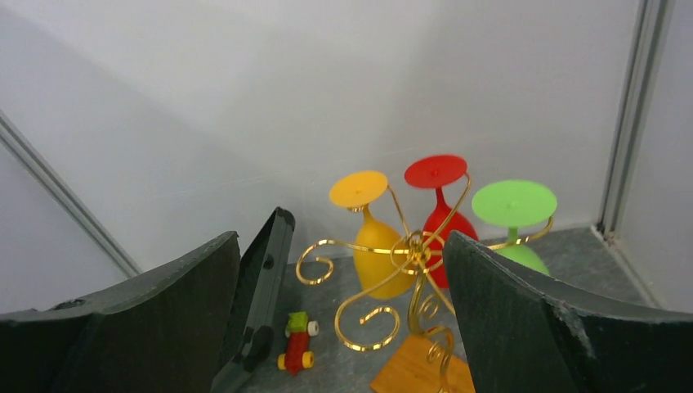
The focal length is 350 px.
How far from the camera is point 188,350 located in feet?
0.326

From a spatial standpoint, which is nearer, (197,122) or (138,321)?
(138,321)

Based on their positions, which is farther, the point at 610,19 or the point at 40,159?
the point at 40,159

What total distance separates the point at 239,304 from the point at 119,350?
0.695 metres

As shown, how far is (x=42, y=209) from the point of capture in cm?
80.3

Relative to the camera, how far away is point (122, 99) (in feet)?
2.271

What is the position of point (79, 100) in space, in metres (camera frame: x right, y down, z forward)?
(-0.533, -0.196, 0.703)

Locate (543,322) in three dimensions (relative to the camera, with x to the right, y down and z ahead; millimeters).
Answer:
(42, 26, 74)

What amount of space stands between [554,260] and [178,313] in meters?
0.742

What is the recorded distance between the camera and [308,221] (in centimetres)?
83.1

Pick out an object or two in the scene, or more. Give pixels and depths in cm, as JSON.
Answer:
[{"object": "small toy car", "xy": [296, 341], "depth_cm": 65.3}, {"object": "rack", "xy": [413, 246], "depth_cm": 35.6}]

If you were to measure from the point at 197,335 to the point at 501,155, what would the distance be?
68.2 centimetres

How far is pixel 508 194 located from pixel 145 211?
83.7 centimetres

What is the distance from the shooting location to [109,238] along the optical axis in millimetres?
934

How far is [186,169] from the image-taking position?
30.67 inches

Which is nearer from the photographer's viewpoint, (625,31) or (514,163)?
(625,31)

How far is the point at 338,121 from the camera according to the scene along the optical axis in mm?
675

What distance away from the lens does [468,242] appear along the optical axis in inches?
4.89
